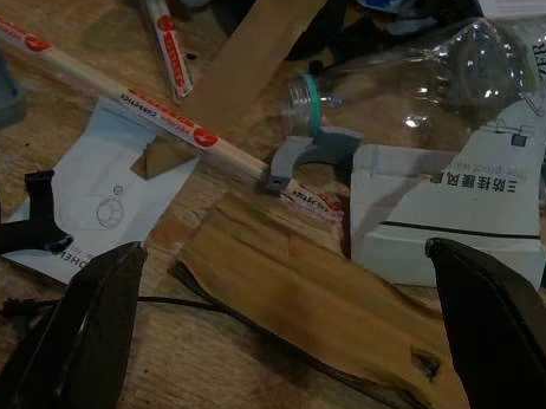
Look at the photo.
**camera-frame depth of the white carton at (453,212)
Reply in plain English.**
The camera is separated from the white carton at (453,212) by 184mm.

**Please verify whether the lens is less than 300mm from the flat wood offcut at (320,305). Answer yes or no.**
Yes.

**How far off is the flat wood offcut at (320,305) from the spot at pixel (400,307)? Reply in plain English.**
The straight-line distance between the spot at pixel (400,307) and the flat wood offcut at (320,305) is 29mm.

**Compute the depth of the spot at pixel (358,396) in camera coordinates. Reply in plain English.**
The range from the camera to the spot at pixel (358,396) is 167mm.

